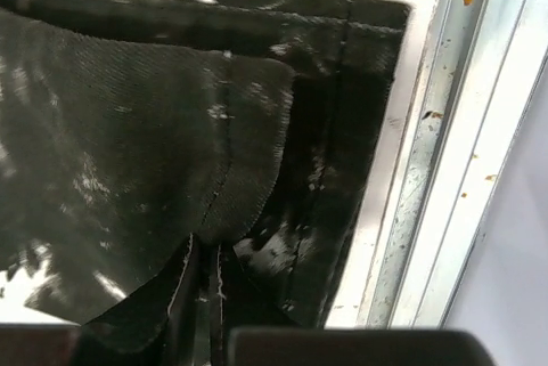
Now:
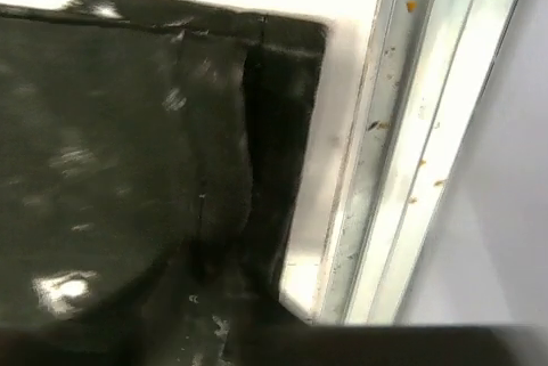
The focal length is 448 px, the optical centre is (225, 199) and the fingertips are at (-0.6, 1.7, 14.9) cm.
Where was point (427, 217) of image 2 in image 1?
[478, 212]
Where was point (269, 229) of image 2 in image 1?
[339, 206]
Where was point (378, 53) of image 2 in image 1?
[435, 42]
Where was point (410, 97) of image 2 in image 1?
[464, 87]
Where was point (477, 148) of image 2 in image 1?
[530, 143]
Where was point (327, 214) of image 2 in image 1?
[384, 198]
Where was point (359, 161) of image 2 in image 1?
[414, 149]
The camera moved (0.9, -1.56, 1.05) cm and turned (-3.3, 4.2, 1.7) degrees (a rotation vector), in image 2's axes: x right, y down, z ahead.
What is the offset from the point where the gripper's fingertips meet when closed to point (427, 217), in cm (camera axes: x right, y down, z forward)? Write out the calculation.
In image 1: (478, 212)
Lens distortion: small
With the camera's turn undone = (478, 212) rotated by (3.3, -4.2, -1.7) degrees = (436, 179)
Disparity in y = 179 - 217 = -38 px
Pixels from centre = 179 - 199 = -20 px
Depth = (focal length * move down - pixels from centre * move ahead) / disparity = (448 * (-1.56) - (-20) * 1.05) / (-38) = (-698.88 - (-21)) / (-38) = -677.88 / (-38) = 17.8 cm
Right of the camera = (x - centre x) * depth / focal length = (427 - 225) * 17.8 / 448 = 8.0 cm
Down from the camera = (y - centre y) * depth / focal length = (217 - 199) * 17.8 / 448 = 0.7 cm
From the fingertips = (right, down, depth) - fingertips = (8.0, 0.7, 17.8) - (-0.6, 1.7, 14.9) = (8.6, -1.0, 2.9) cm
Would the fingertips close on that exact spot? no
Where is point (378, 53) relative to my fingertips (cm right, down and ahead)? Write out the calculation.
In image 1: (435, 42)
Lens distortion: small
With the camera's turn undone = (435, 42) rotated by (3.3, -4.2, -1.7) degrees = (395, 12)
Disparity in y = 12 - 53 = -41 px
Pixels from centre = 12 - 199 = -187 px
Depth = (focal length * move down - pixels from centre * move ahead) / disparity = (448 * (-1.56) - (-187) * 1.05) / (-41) = (-698.88 - (-196.35)) / (-41) = -502.53 / (-41) = 12.3 cm
Right of the camera = (x - centre x) * depth / focal length = (378 - 225) * 12.3 / 448 = 4.2 cm
Down from the camera = (y - centre y) * depth / focal length = (53 - 199) * 12.3 / 448 = -4.0 cm
From the fingertips = (right, down, depth) - fingertips = (4.2, -4.0, 12.3) - (-0.6, 1.7, 14.9) = (4.8, -5.7, -2.6) cm
Would the fingertips close on that exact spot? no
